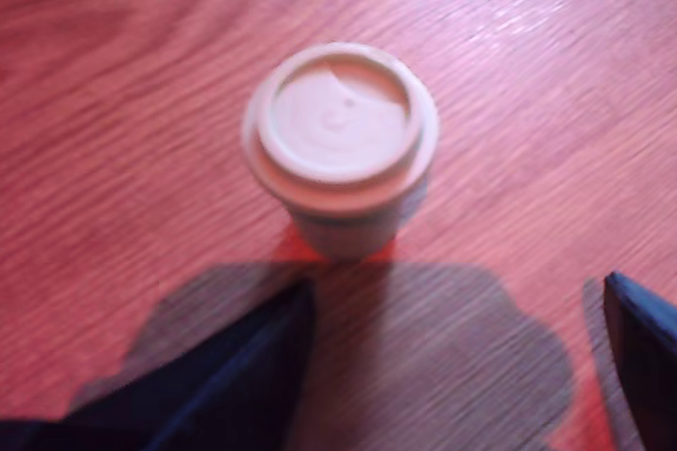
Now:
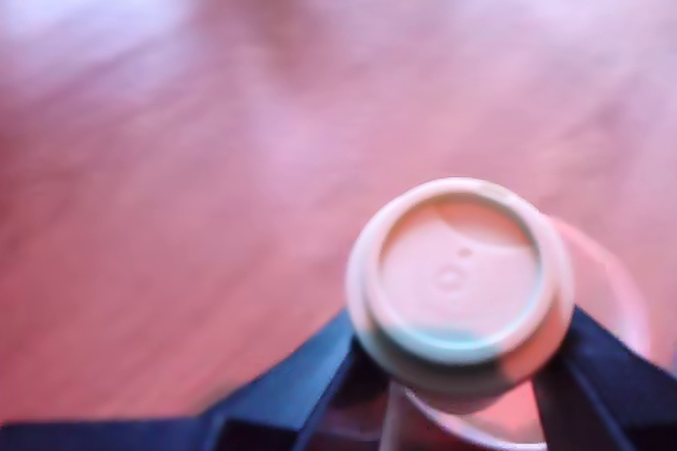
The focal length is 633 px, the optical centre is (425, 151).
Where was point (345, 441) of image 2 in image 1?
on the gripper
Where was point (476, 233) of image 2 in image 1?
moved
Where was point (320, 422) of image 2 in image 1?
on the gripper
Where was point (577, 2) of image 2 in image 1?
out of view
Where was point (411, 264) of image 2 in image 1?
moved
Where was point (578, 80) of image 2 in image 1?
out of view
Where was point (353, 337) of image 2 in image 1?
on the gripper
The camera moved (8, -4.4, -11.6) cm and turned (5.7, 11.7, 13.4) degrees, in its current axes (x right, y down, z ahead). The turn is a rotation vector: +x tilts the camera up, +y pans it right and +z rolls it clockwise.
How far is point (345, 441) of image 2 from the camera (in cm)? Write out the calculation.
Match in image 1: it moves with the camera, so can't triangulate
Depth: about 9.5 cm
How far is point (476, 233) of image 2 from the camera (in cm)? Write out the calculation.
Match in image 1: it moved, so can't triangulate
Depth: about 10.1 cm
